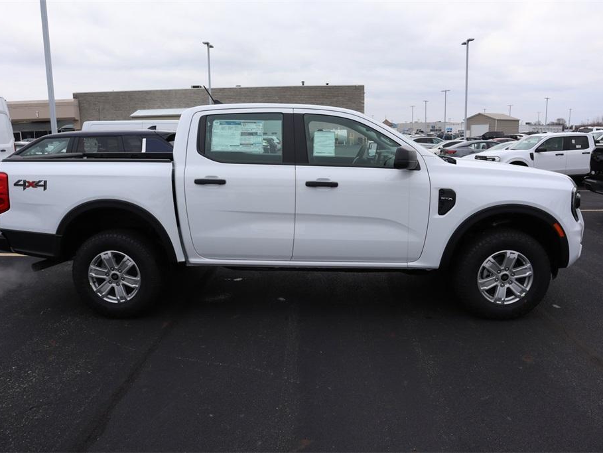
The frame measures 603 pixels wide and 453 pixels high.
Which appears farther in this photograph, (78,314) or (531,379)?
(78,314)

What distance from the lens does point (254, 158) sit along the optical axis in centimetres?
433

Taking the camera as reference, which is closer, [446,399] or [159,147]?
[446,399]

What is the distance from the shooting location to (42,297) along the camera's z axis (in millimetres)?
5229

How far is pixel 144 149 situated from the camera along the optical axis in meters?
8.84

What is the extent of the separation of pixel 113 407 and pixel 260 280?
2780mm

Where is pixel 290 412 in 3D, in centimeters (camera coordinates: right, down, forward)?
(-7, 116, 304)

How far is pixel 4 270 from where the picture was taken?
6299mm

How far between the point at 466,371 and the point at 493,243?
4.26ft

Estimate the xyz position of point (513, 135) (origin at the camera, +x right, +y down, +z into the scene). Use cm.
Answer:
(1457, -624, 3352)

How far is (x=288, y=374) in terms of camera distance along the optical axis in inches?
138

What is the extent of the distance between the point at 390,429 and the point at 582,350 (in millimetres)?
2023

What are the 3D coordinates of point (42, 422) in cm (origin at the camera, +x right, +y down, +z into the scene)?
(-157, 119, 294)

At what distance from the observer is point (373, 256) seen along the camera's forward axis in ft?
14.3

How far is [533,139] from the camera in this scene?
15517 mm

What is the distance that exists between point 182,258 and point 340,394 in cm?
199

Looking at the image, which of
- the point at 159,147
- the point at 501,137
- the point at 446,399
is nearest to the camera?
the point at 446,399

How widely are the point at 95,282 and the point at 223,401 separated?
2061 mm

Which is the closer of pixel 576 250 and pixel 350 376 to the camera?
pixel 350 376

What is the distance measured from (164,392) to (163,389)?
47 millimetres

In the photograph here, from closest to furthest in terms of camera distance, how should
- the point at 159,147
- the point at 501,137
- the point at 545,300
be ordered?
1. the point at 545,300
2. the point at 159,147
3. the point at 501,137

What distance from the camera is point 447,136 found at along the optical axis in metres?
57.7

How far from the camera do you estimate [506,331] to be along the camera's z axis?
4.26m
